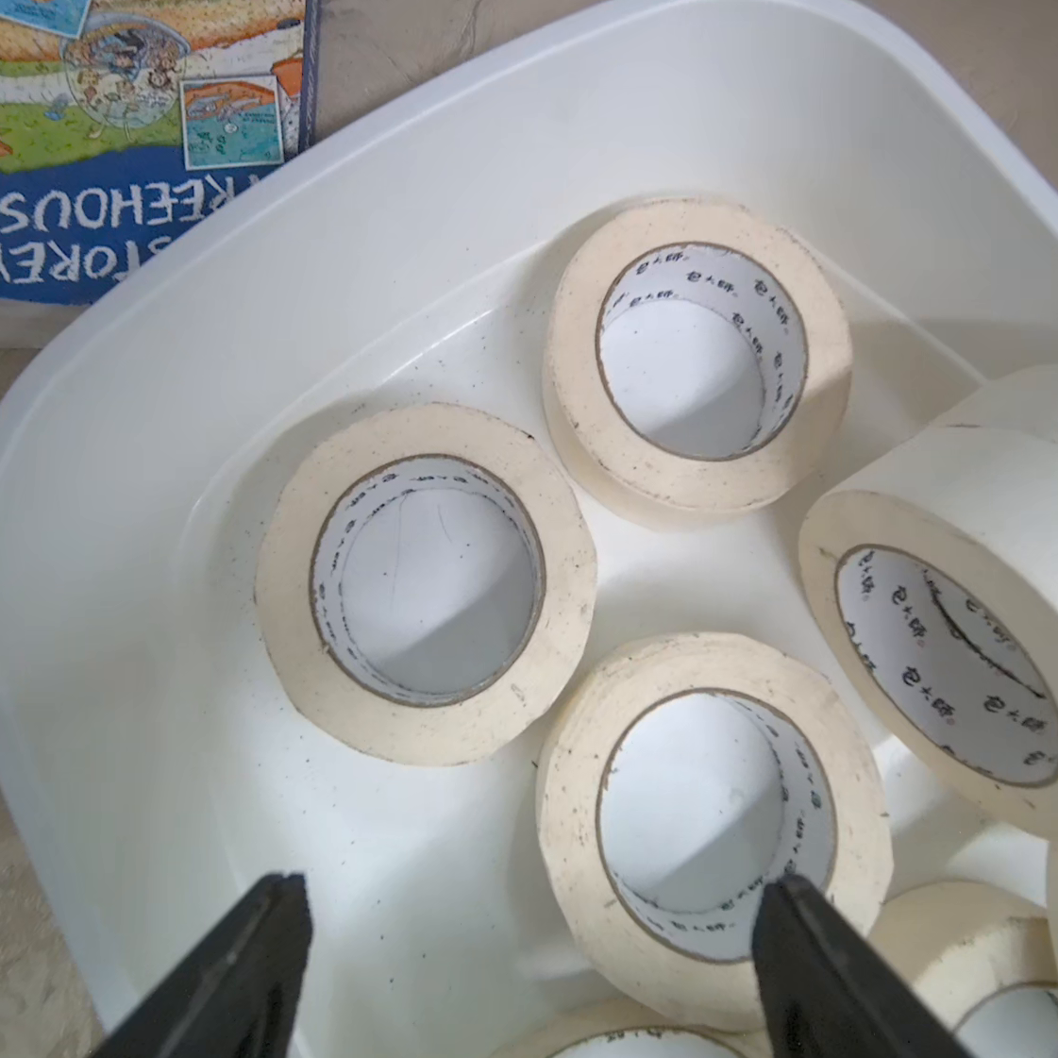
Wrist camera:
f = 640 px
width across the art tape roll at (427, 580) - 4 in
